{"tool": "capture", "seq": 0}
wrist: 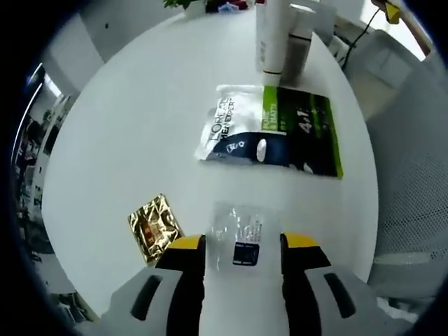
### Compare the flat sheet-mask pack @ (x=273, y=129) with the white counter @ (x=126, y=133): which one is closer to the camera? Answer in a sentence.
In the depth comparison of the flat sheet-mask pack @ (x=273, y=129) and the white counter @ (x=126, y=133), the closer one is the flat sheet-mask pack.

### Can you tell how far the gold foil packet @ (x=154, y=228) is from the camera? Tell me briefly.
The depth of the gold foil packet @ (x=154, y=228) is 13.1 centimetres.

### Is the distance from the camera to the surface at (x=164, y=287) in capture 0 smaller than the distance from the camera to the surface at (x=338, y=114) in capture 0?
Yes

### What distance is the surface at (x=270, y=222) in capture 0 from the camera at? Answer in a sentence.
Looking through the camera, the surface at (x=270, y=222) in capture 0 is about 12.6 centimetres away.

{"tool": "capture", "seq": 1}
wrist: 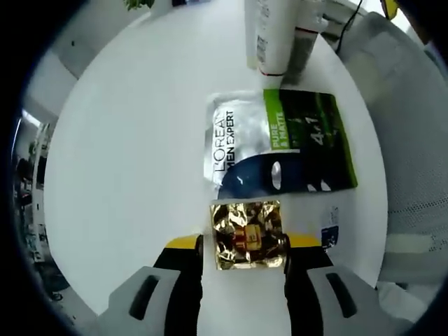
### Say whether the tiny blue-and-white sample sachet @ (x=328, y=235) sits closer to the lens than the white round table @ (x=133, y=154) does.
Yes

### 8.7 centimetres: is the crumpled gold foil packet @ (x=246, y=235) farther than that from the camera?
Yes

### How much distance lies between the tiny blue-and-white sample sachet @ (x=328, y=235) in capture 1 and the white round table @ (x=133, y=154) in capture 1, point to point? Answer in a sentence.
The tiny blue-and-white sample sachet @ (x=328, y=235) in capture 1 and the white round table @ (x=133, y=154) in capture 1 sit about 23.6 centimetres from each other.

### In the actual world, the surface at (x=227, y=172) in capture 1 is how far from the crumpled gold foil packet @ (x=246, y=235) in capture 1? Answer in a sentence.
The estimated distance from the crumpled gold foil packet @ (x=246, y=235) in capture 1 to the surface at (x=227, y=172) in capture 1 is 5.9 centimetres.

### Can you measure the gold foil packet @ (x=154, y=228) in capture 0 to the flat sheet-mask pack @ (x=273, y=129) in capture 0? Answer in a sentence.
The distance separating the gold foil packet @ (x=154, y=228) in capture 0 and the flat sheet-mask pack @ (x=273, y=129) in capture 0 is roughly 16.5 centimetres.

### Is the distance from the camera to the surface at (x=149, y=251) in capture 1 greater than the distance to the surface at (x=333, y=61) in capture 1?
No

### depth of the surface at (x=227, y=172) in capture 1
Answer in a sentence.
The camera is separated from the surface at (x=227, y=172) in capture 1 by 13.4 centimetres.

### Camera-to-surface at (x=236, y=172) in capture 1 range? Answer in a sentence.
The depth at the surface at (x=236, y=172) in capture 1 is 13.3 centimetres.

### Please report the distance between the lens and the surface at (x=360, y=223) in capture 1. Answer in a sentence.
The surface at (x=360, y=223) in capture 1 has a depth from the camera of 11.5 centimetres.

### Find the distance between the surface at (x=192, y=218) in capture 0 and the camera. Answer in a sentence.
The surface at (x=192, y=218) in capture 0 is at a depth of 13.2 centimetres.

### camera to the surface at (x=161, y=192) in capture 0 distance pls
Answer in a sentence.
The distance from the camera to the surface at (x=161, y=192) in capture 0 comes out to 14.3 centimetres.

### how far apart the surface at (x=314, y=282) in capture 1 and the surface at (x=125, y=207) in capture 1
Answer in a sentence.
From the surface at (x=314, y=282) in capture 1 to the surface at (x=125, y=207) in capture 1 it is 19.3 centimetres.

